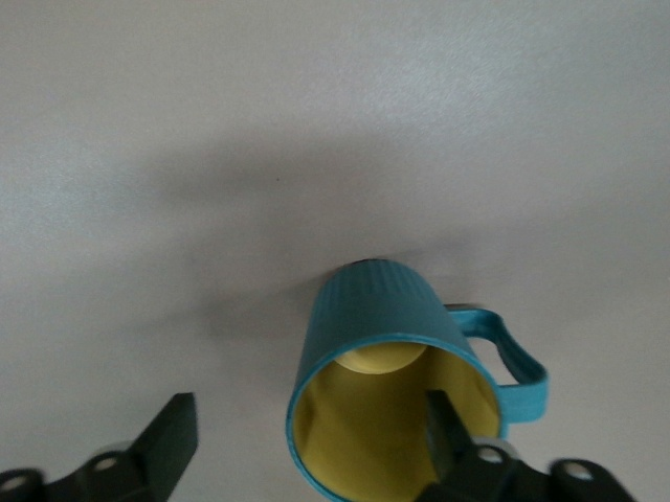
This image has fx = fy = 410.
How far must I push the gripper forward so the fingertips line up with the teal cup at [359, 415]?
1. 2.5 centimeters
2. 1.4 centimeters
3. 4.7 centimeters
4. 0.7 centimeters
3
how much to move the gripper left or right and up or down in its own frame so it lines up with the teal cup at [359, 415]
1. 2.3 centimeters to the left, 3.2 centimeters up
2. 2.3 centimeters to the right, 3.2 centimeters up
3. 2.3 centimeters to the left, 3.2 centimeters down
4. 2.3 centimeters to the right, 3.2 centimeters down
4
